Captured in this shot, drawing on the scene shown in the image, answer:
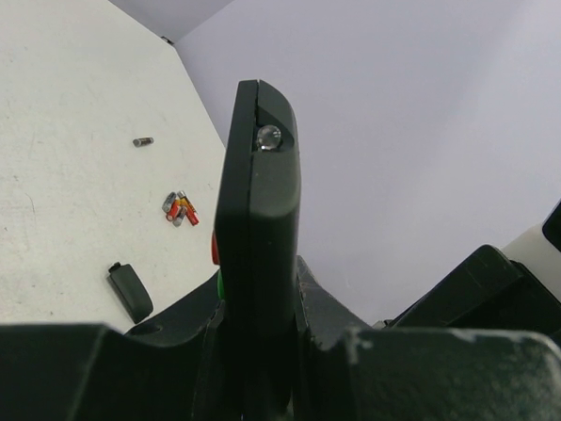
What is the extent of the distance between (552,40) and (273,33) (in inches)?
22.63

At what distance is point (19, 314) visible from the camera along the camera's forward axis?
26.1 centimetres

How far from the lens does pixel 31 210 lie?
312mm

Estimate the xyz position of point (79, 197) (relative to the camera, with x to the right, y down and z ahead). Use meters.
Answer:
(-0.202, -0.013, 0.370)

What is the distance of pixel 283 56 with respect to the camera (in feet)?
2.81

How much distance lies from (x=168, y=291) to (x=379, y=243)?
20.60 inches

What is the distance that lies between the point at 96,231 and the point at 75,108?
16.3cm

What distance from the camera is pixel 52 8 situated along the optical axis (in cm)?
49.0

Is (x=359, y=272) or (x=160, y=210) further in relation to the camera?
(x=359, y=272)

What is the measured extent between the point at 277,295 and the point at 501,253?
0.516ft

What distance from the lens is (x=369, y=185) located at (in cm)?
81.7

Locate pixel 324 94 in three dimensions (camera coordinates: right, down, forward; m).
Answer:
(0.099, -0.260, 0.836)

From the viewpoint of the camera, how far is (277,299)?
0.07 m

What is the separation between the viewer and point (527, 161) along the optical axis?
2.438 feet

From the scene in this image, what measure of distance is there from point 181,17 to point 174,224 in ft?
1.91

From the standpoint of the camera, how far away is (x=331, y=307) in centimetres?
8.8

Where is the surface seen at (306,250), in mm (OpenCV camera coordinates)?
(60, 92, 857)

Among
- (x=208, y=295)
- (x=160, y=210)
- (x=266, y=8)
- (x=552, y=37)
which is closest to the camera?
(x=208, y=295)

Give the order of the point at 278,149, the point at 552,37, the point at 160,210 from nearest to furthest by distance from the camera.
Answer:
the point at 278,149 < the point at 160,210 < the point at 552,37

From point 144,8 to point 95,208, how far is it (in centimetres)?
57.7

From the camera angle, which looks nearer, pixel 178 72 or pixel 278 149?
pixel 278 149

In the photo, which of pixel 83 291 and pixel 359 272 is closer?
pixel 83 291

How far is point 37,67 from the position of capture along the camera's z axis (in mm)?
407
